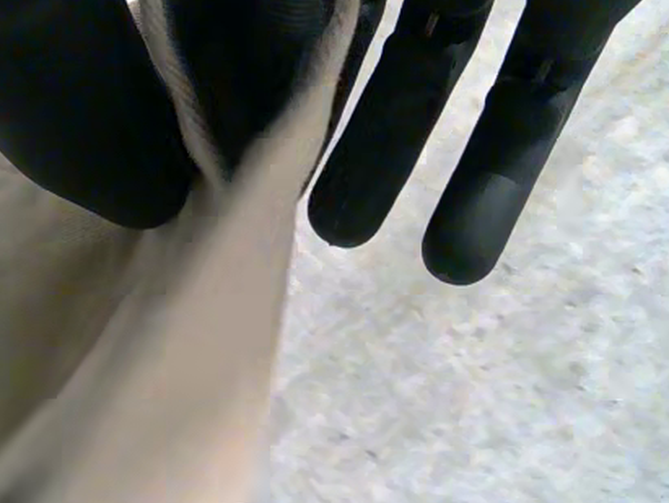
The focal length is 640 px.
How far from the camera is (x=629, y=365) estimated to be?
2.292 feet

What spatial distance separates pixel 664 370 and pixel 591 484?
5.47 inches

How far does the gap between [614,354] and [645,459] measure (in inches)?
4.27

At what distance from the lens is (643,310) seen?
70.5 cm

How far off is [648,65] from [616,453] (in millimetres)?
421

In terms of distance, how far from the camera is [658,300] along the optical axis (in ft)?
2.305

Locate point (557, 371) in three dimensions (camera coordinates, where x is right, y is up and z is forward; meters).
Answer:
(0.238, -0.130, 0.716)

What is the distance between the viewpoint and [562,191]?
2.462ft

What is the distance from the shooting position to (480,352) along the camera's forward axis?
2.434 feet

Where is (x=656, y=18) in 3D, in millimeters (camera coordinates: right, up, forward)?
(356, 259, 756)

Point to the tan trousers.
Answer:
[240, 205]

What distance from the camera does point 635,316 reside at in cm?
70.5

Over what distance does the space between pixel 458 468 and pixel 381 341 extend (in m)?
0.165

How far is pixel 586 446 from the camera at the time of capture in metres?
0.695

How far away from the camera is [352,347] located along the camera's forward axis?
0.785m
